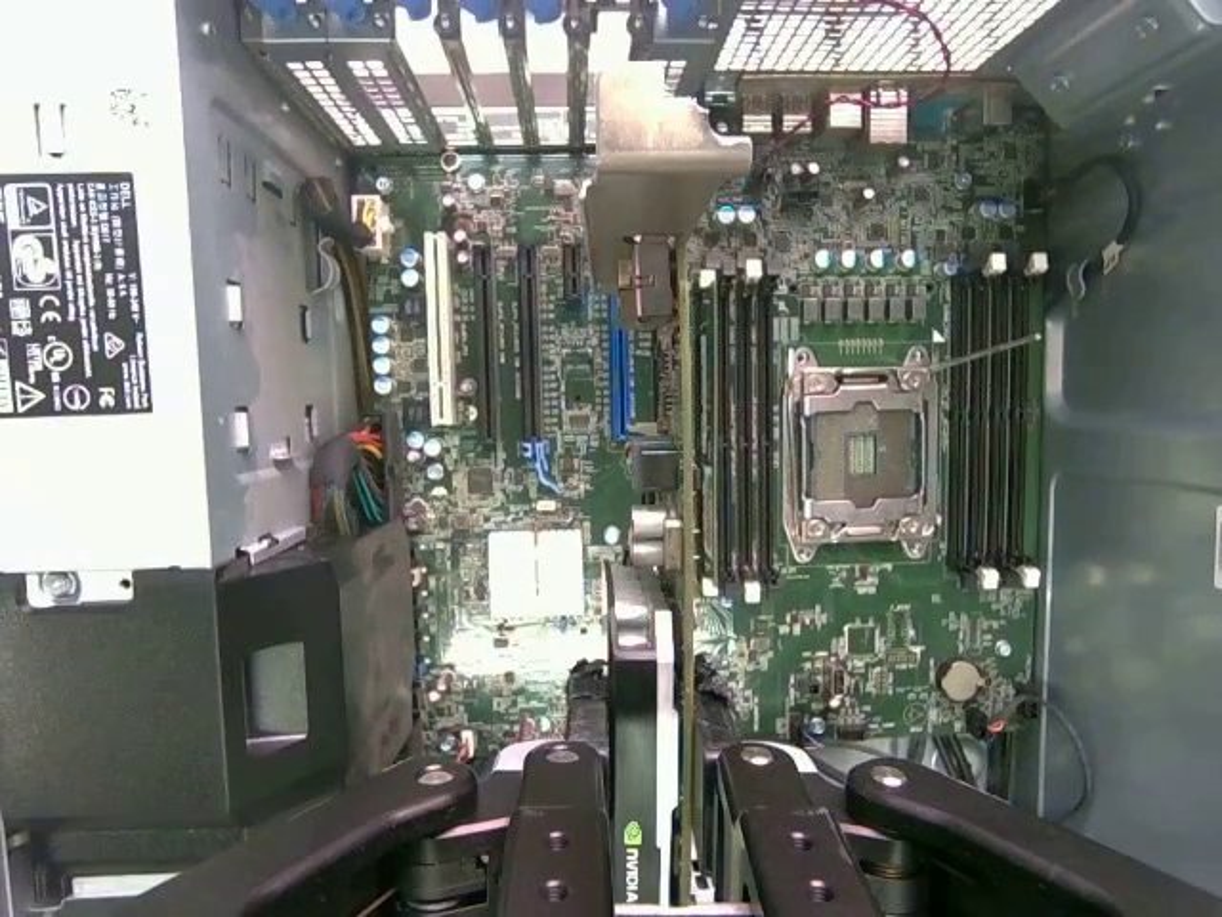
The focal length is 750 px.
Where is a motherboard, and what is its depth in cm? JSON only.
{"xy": [863, 277], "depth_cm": 35.6}
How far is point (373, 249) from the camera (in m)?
0.325
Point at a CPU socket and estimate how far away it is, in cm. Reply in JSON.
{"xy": [860, 428], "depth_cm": 36.0}
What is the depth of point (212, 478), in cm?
21.3
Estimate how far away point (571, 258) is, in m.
0.343
